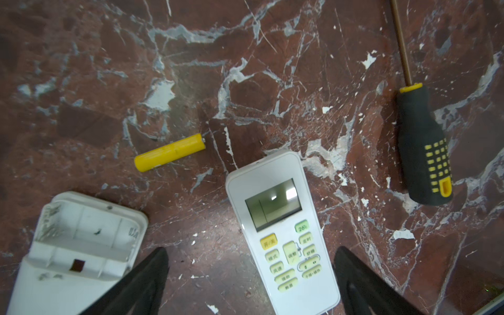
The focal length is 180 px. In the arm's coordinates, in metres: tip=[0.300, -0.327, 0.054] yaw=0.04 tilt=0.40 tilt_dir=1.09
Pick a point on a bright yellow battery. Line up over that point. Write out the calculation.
Bright yellow battery: at (170, 152)
Spot straight below the gripper: (240, 230)
Gap right in the image ~ -0.043 m
Gap up in the image ~ 0.052 m
Image right, in the arm's axes = (cos(yaw), sin(yaw)) = (cos(0.04), sin(0.04)) = (0.999, 0.040)
Image up, in the arm's axes = (-sin(yaw), cos(yaw)) = (-0.040, 0.999)
Move = gap right * image right + gap up * image up = -0.043 * (0.999, 0.040) + 0.052 * (-0.040, 0.999) = (-0.045, 0.050) m
Target = tip + move = (0.300, -0.327) + (-0.045, 0.050) = (0.255, -0.277) m
Distance to move = sqrt((-0.045)**2 + 0.050**2) = 0.067 m
Lined up already (within 0.02 m)? 0.067 >= 0.02, so no
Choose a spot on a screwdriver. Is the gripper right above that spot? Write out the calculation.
Screwdriver: at (422, 143)
Spot straight below the gripper: (240, 230)
Gap right in the image ~ 0.141 m
Gap up in the image ~ 0.054 m
Image right, in the arm's axes = (cos(yaw), sin(yaw)) = (cos(0.04), sin(0.04)) = (0.999, 0.040)
Image up, in the arm's axes = (-sin(yaw), cos(yaw)) = (-0.040, 0.999)
Move = gap right * image right + gap up * image up = 0.141 * (0.999, 0.040) + 0.054 * (-0.040, 0.999) = (0.139, 0.060) m
Target = tip + move = (0.300, -0.327) + (0.139, 0.060) = (0.439, -0.267) m
Distance to move = sqrt(0.139**2 + 0.060**2) = 0.151 m
Lined up (within 0.02 m)? 0.151 >= 0.02, so no
